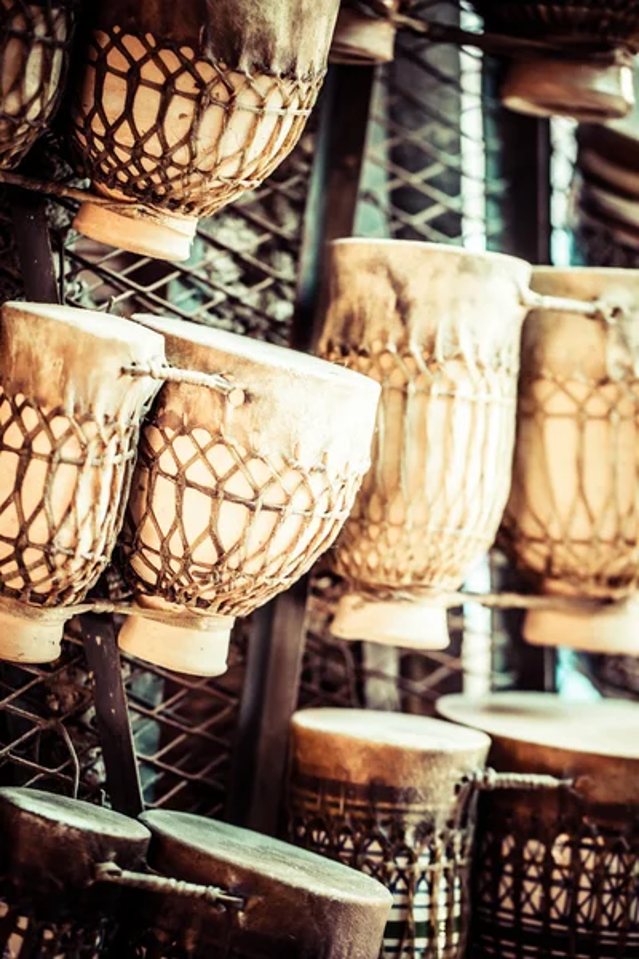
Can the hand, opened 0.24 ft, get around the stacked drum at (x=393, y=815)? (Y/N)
N
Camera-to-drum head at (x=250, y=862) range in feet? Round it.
4 ft
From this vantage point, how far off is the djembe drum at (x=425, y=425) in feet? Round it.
5 ft
